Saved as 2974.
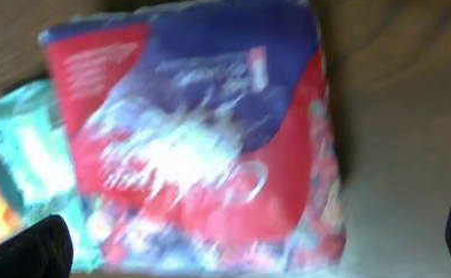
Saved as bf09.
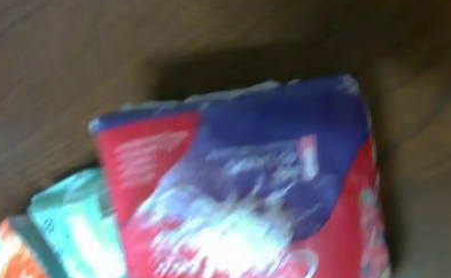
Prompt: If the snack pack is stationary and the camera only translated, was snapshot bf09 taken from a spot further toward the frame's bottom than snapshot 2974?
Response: no

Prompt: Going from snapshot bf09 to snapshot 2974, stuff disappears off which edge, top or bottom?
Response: top

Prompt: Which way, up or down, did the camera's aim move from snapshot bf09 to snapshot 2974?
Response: down

